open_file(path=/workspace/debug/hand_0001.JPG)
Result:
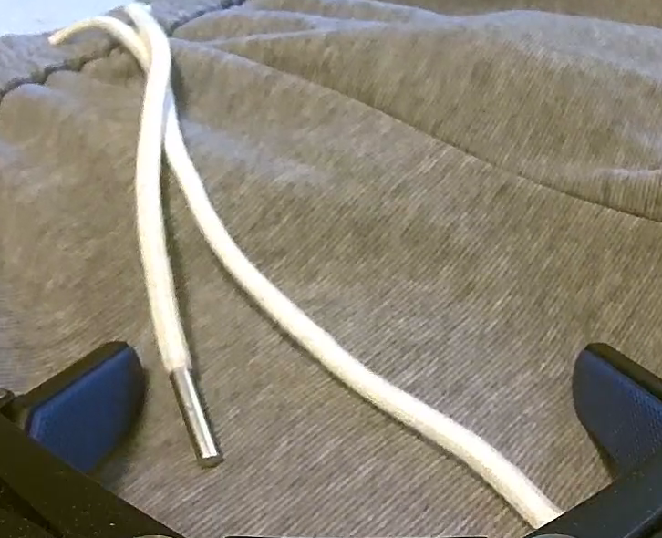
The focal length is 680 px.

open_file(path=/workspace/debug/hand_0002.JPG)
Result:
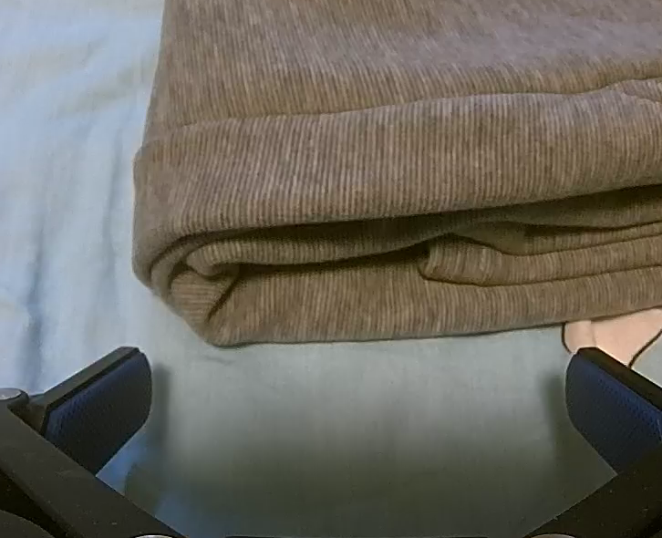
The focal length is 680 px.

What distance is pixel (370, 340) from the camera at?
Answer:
0.169 m
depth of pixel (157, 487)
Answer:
0.152 m
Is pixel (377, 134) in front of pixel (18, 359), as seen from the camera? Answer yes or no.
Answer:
yes
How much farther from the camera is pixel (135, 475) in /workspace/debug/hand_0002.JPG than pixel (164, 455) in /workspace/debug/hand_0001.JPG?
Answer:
0.027 m
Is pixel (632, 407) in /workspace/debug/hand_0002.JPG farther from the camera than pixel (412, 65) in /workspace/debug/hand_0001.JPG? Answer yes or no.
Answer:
no
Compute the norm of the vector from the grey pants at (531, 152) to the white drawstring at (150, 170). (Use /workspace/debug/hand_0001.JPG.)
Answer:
0.100 m
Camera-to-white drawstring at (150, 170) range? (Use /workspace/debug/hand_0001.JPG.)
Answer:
0.166 m
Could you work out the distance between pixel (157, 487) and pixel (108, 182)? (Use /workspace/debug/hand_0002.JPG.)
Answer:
0.090 m
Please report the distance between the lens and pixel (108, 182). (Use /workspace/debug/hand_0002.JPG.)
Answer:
0.191 m
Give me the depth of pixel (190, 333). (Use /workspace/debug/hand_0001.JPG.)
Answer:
0.147 m
